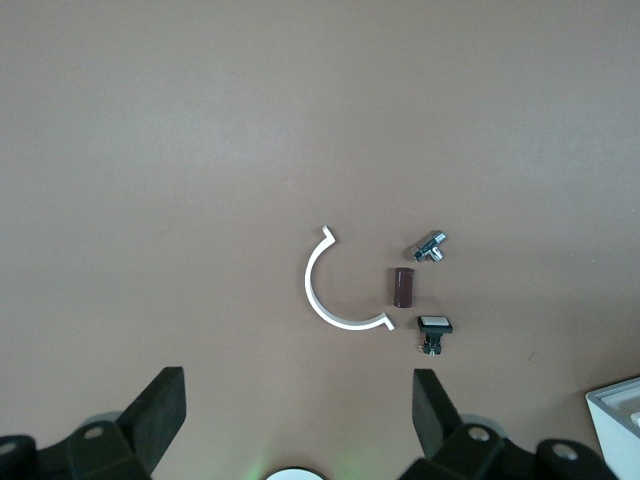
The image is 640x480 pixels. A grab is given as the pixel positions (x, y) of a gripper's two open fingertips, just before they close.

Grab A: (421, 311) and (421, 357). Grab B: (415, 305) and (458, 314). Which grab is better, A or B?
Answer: A

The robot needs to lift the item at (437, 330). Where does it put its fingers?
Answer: [[406, 325], [459, 323]]

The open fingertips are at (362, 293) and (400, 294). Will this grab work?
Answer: No

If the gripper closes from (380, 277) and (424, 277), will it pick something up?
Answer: Yes

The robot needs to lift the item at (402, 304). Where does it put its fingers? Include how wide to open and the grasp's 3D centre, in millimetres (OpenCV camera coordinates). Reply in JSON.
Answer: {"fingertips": [[388, 285], [415, 285]], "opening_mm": 44, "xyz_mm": [129, 68, 634]}

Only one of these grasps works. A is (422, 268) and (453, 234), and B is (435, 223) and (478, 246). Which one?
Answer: A

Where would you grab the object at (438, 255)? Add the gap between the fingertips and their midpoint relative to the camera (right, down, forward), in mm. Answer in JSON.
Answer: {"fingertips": [[421, 234], [441, 262]], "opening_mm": 58, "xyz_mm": [175, 7, 625]}

